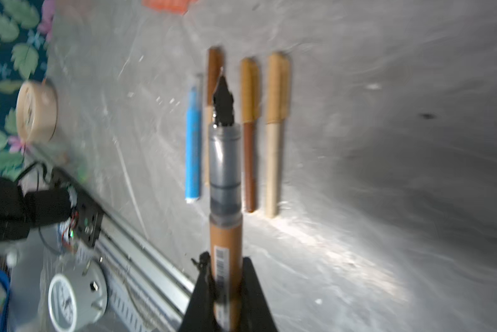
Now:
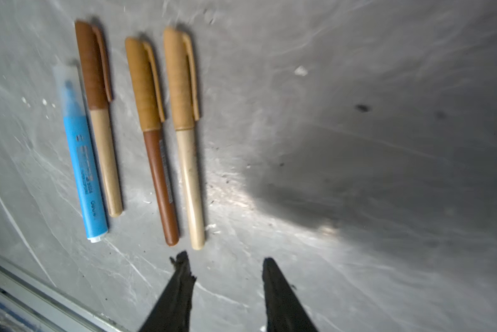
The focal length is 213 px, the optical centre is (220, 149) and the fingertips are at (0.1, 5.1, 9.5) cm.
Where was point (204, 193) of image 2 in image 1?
[281, 175]
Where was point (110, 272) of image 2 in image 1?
[193, 232]
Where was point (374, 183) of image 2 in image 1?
[435, 179]
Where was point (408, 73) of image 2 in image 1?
[471, 90]
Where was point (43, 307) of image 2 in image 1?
[136, 254]
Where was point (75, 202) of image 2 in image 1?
[177, 174]
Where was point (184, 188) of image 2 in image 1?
[266, 168]
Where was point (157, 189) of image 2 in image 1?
[244, 166]
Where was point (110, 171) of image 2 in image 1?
[209, 151]
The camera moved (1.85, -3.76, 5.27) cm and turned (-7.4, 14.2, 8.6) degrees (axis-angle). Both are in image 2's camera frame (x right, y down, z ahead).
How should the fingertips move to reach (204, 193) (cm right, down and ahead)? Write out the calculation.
In image 1: (281, 175)
Lens distortion: small
Corrected for the turn = (281, 175) rotated by (7.4, -14.2, -8.6) degrees = (228, 142)
Shift in y = 142 - 193 = -51 px
Pixels from centre = 142 - 149 = -7 px
Depth = (focal length · move down - pixels from centre · move ahead) / shift = (213 · (-3.76) - (-7) · 5.27) / (-51) = (-800.88 - (-36.89)) / (-51) = -763.99 / (-51) = 15.0 cm
Right of the camera ≈ -1.2 cm
Down from the camera ≈ 2.9 cm
Offset = (right, down, depth) - fingertips = (-1.2, 2.9, 15.0) - (0.1, 5.1, 9.5) = (-1.3, -2.2, 5.5) cm
Would closing now pinch that exact spot? no
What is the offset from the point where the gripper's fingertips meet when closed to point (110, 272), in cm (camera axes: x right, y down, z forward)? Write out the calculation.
In image 1: (193, 232)
Lens distortion: small
Corrected for the turn = (193, 232) rotated by (7.4, -14.2, -8.6) degrees = (150, 212)
Shift in y = 212 - 272 = -60 px
Pixels from centre = 212 - 149 = 63 px
Depth = (focal length · move down - pixels from centre · move ahead) / shift = (213 · (-3.76) - 63 · 5.27) / (-60) = (-800.88 - 332.01) / (-60) = -1132.89 / (-60) = 18.9 cm
Right of the camera ≈ -10.0 cm
Down from the camera ≈ 10.3 cm
Offset = (right, down, depth) - fingertips = (-10.0, 10.3, 18.9) - (0.1, 5.1, 9.5) = (-10.1, 5.2, 9.4) cm
Would closing now pinch that exact spot? no
